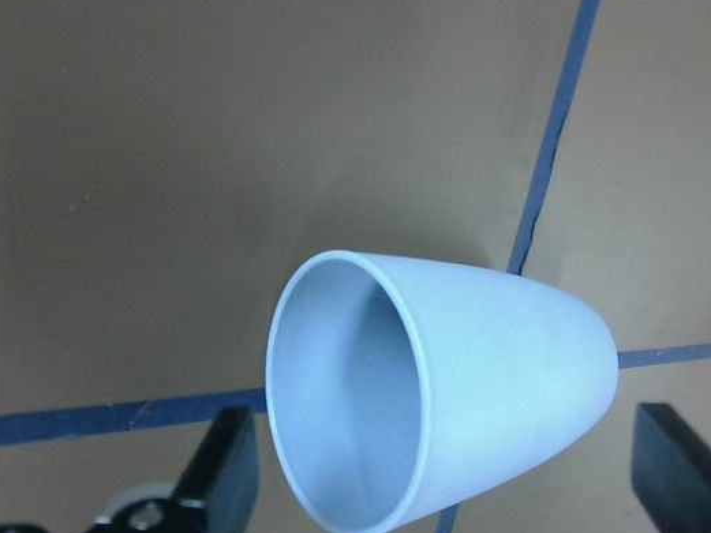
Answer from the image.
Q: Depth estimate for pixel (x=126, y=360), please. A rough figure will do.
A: Approx. 19 cm.
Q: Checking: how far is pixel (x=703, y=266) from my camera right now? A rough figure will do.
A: Approx. 33 cm.
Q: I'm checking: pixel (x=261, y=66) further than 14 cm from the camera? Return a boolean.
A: True
